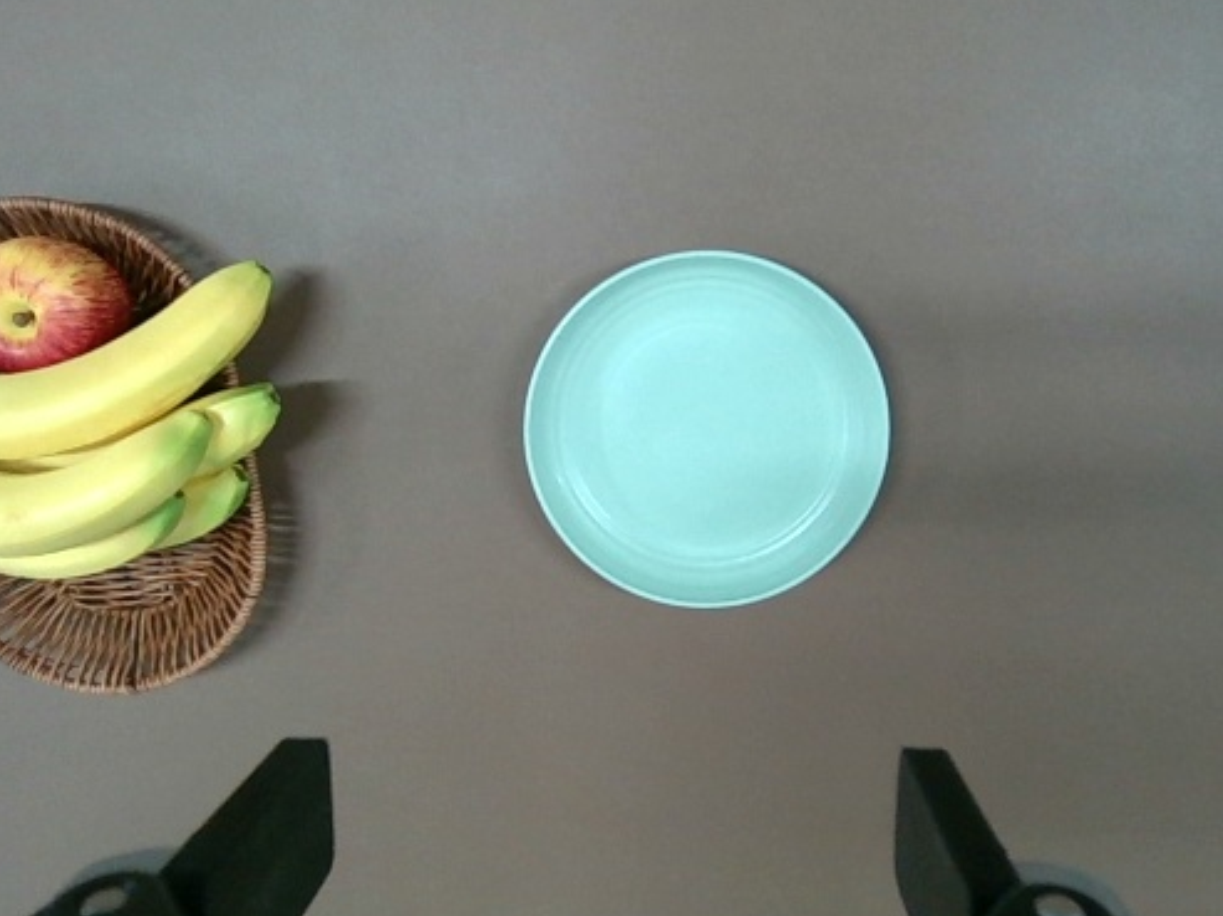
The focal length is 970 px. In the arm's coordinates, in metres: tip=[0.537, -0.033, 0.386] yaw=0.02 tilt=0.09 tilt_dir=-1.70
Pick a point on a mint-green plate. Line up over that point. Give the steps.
Mint-green plate: pixel (705, 400)
Where the gripper would land: (669, 427)
Offset right in the picture: about 0.021 m
Offset up in the picture: about 0.015 m
Picture right, in the arm's axes = (cos(yaw), sin(yaw)) = (cos(0.02), sin(0.02)) = (1.000, 0.020)
Picture up, in the arm's axes = (-sin(yaw), cos(yaw)) = (-0.020, 1.000)
Move = offset right * picture right + offset up * picture up = 0.021 * (1.000, 0.020) + 0.015 * (-0.020, 1.000) = (0.021, 0.015) m
Goal = tip + move = (0.537, -0.033) + (0.021, 0.015) = (0.558, -0.018) m
Length of the move = sqrt(0.021^2 + 0.015^2) = 0.026 m
Lined up to begin with (within 0.02 m)? 0.026 >= 0.02, so no
